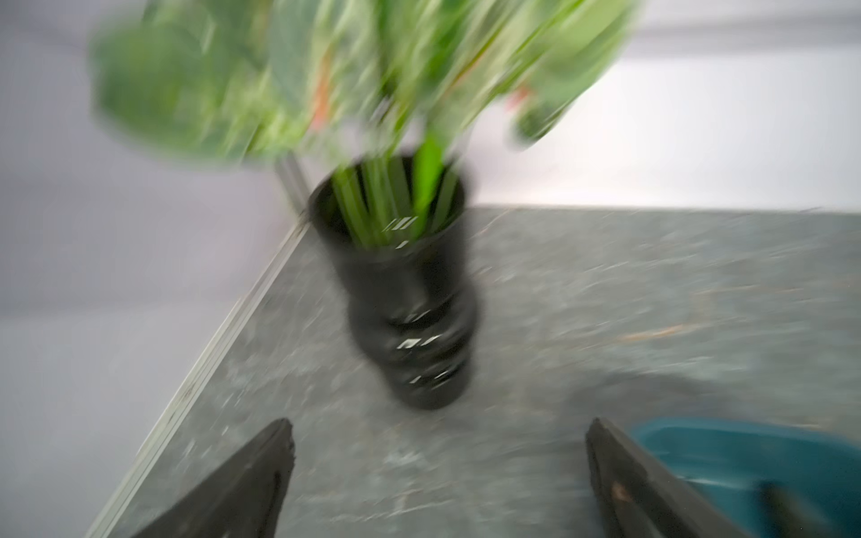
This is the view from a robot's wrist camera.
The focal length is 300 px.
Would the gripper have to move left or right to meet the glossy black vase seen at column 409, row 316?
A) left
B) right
A

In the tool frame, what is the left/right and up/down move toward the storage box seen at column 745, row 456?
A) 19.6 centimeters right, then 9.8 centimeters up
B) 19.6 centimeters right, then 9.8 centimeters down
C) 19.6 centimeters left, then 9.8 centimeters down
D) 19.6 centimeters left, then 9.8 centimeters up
B

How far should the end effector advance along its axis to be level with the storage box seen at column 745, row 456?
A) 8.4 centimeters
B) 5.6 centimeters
B

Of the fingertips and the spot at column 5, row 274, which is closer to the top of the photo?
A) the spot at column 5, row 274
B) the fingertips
A

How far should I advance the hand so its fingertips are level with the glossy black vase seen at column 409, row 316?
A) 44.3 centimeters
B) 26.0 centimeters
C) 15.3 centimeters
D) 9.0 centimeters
D

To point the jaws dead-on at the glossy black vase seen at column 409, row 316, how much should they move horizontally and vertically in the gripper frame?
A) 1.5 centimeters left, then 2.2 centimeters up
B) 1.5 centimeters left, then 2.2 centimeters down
B

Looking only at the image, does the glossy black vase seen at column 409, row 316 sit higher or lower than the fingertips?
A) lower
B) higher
B

